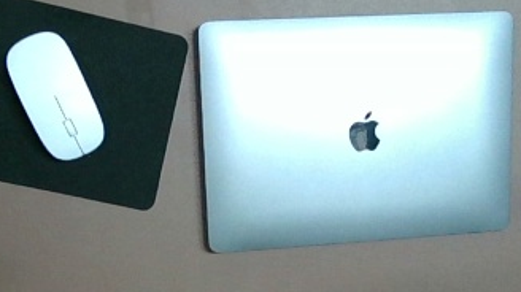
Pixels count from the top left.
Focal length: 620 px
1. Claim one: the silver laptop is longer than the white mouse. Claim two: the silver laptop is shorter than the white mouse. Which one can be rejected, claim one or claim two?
claim two
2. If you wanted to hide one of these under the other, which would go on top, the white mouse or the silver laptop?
the silver laptop
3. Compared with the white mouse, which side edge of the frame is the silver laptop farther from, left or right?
left
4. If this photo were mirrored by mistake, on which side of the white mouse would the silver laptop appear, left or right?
left
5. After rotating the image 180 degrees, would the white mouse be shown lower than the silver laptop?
yes
